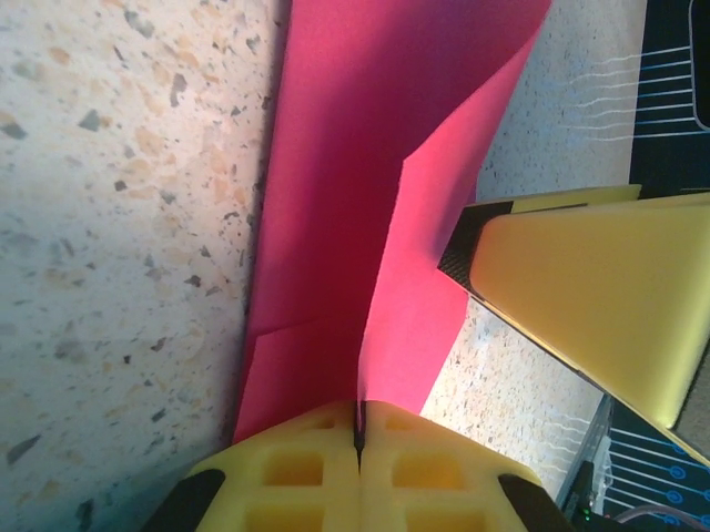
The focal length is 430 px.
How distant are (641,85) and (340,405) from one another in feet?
2.20

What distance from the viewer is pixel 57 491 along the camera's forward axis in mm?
56

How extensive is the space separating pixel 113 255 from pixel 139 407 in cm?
2.3

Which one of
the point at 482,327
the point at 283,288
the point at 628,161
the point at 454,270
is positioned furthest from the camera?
the point at 628,161

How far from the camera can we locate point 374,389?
114 millimetres

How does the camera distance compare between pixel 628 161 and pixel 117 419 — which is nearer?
pixel 117 419

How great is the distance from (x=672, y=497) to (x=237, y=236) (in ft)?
2.46

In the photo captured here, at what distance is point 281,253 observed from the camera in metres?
0.08

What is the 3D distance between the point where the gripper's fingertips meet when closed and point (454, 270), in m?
0.05

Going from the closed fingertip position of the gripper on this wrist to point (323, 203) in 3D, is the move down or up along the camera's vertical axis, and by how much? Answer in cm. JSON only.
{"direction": "up", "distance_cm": 4.7}

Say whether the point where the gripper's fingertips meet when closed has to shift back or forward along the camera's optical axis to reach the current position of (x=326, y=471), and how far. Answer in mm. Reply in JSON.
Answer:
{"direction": "back", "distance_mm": 31}

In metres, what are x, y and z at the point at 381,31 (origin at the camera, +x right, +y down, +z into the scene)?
(0.006, -0.050, 0.092)

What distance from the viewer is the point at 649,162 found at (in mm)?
566

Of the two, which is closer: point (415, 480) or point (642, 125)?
point (415, 480)

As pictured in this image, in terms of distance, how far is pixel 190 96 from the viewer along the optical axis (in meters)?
0.07

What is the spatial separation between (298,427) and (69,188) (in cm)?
5.1

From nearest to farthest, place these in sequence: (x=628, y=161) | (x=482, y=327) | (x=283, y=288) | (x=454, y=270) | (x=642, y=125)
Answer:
(x=283, y=288), (x=454, y=270), (x=482, y=327), (x=628, y=161), (x=642, y=125)

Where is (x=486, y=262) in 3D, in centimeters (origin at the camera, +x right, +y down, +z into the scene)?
(2.5, -0.1, 8.2)

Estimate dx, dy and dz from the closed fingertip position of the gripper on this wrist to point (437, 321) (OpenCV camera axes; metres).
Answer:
(0.025, -0.016, 0.046)

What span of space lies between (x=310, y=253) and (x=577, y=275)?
0.160 ft

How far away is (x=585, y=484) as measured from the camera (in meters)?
0.43

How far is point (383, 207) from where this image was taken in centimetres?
10.0

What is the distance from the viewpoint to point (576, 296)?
7.2cm

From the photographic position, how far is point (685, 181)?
547mm

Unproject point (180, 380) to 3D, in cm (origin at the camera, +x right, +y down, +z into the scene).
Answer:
(-2.8, 1.9, 6.9)
